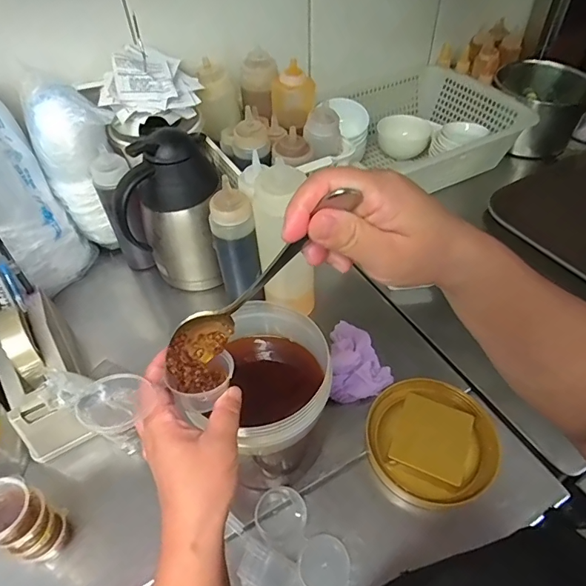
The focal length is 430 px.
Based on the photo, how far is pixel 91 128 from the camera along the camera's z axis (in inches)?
22.49

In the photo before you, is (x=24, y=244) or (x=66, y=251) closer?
(x=24, y=244)

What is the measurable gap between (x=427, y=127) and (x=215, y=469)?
82.8 cm

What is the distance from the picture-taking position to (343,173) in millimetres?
218

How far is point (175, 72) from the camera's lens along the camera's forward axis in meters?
0.647

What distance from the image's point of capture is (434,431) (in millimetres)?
480

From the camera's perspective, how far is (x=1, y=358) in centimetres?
48.3

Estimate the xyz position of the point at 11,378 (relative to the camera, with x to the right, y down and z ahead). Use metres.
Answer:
(-0.318, 0.097, 0.490)

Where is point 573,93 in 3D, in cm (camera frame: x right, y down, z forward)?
(60.5, -43.0, 93.6)

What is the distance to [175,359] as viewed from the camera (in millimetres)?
314

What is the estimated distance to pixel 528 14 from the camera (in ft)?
3.128

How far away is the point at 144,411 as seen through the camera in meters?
0.305

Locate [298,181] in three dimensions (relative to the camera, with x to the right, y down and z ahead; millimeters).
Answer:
(7, -123, 483)

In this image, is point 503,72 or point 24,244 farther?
point 503,72

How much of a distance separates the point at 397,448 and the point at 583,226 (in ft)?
2.446

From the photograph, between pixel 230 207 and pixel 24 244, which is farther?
pixel 24 244

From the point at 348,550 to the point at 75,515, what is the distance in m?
0.335

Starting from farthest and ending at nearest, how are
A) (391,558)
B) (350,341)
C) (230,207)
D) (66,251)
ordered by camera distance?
(66,251) > (350,341) > (230,207) > (391,558)

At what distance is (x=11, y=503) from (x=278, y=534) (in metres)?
0.246

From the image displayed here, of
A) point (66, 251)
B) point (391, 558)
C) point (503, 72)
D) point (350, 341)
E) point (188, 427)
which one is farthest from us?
point (503, 72)

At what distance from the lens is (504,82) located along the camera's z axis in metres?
0.908

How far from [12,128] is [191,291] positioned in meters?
0.308

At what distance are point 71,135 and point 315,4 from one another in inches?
19.16
